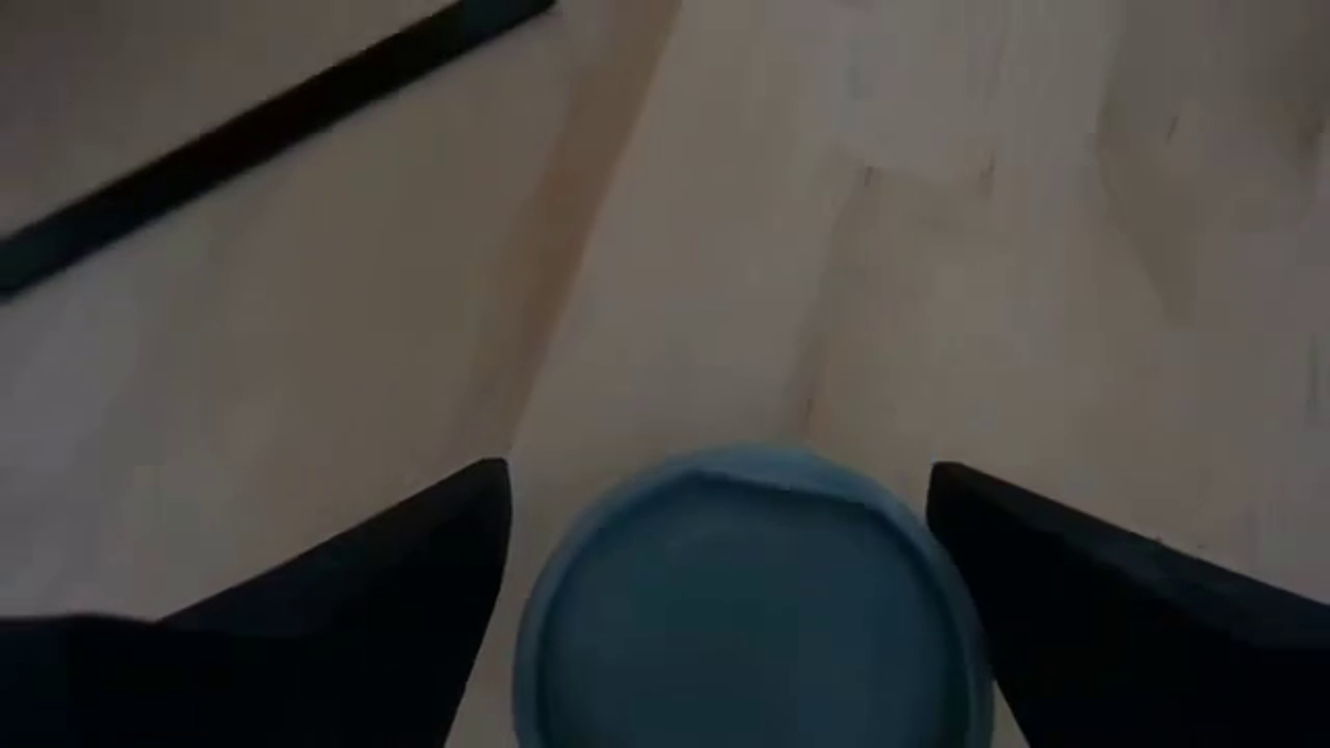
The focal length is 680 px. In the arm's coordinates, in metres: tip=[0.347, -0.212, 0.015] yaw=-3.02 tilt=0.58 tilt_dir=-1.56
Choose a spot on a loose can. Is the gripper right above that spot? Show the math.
Loose can: pixel (749, 603)
Where the gripper would land: (731, 498)
Gap right in the image ≈ 0.001 m
Gap up in the image ≈ -0.016 m
Image right, in the arm's axes = (cos(yaw), sin(yaw)) = (cos(-3.02), sin(-3.02)) = (-0.993, -0.121)
Image up, in the arm's axes = (-sin(yaw), cos(yaw)) = (0.121, -0.993)
Move = gap right × image right + gap up × image up = 0.001 × (-0.993, -0.121) + (-0.016) × (0.121, -0.993) = (-0.003, 0.016) m
Goal = tip + move = (0.347, -0.212) + (-0.003, 0.016) = (0.344, -0.196) m
Distance to move = √((-0.003)² + 0.016²) = 0.016 m
Lined up (within 0.02 m)? 0.016 < 0.02, so yes
